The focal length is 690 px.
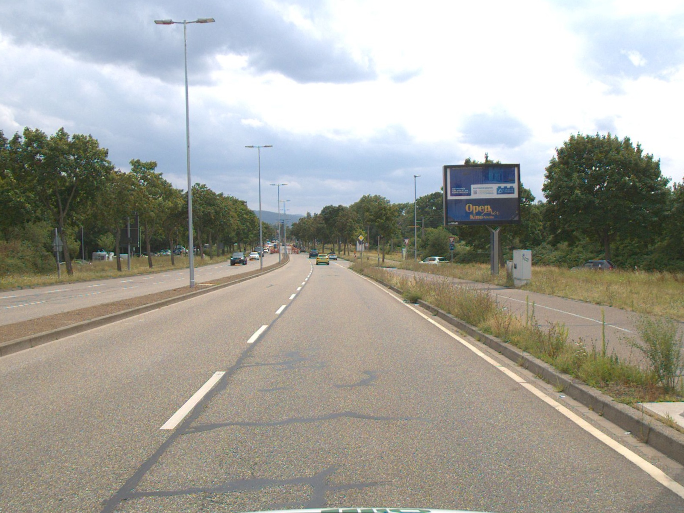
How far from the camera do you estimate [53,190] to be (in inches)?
1983

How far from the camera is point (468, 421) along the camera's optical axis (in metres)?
6.42

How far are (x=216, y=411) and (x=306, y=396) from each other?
110 centimetres

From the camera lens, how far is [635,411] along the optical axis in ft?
20.6

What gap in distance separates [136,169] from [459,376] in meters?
68.1

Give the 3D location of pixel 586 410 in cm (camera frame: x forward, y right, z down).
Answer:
(687, 243, 146)

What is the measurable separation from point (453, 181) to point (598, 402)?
89.5 feet

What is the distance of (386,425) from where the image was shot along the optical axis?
6.23m

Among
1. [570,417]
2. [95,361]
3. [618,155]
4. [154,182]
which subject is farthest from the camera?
[154,182]

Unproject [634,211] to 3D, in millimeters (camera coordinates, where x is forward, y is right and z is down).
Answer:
(58752, 24837, -3639)

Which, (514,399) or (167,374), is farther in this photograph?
(167,374)

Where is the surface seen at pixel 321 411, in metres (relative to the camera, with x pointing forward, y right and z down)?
(6.76, -0.20, 1.45)

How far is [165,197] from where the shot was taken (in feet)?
243

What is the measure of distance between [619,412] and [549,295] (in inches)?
574

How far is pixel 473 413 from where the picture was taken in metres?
6.62

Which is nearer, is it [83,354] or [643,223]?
[83,354]

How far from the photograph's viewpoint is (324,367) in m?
9.23

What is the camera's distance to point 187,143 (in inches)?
1082

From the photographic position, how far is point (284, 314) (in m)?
17.0

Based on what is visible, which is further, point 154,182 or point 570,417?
point 154,182

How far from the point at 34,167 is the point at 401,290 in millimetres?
34255

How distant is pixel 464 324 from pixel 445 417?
8.14m

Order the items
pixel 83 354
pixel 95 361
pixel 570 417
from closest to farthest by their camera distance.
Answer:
pixel 570 417 < pixel 95 361 < pixel 83 354
